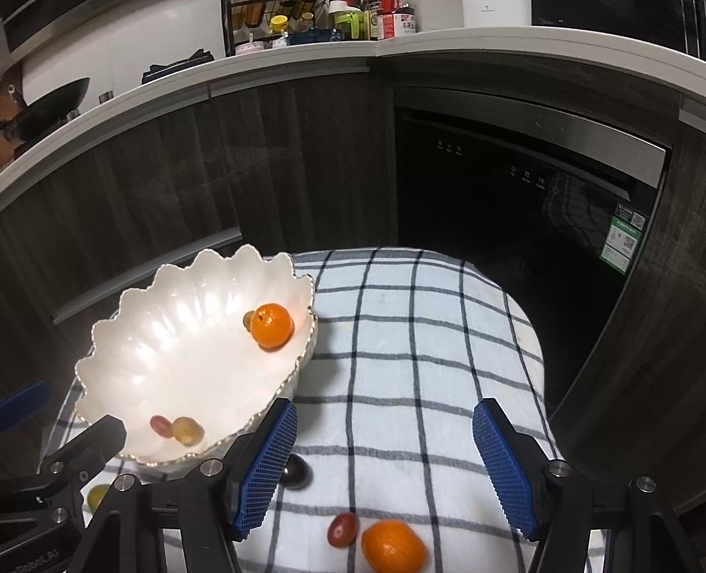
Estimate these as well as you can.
> Estimate depth: the tangerine at (271, 325). Round it.
12 inches
> Tell me which of the black oven door at (512, 205) and the checked cloth at (423, 332) is more distant from the lens.
The black oven door
> How far from the camera would you say the red grape at (342, 529) is? Round it.
7 inches
> Estimate depth: the spot at (202, 73). Round it.
19 inches
> Need the farther of the spot at (393, 204) and the spot at (374, 343) from the camera.
The spot at (393, 204)
> depth from camera for the white scalloped bowl at (133, 363)
Round it.
13 inches
> Find the depth of the spot at (523, 322). Round it.
13 inches
> Is the spot at (303, 235) nearer the camera than the spot at (547, 247) is? Reply YES or NO.
NO
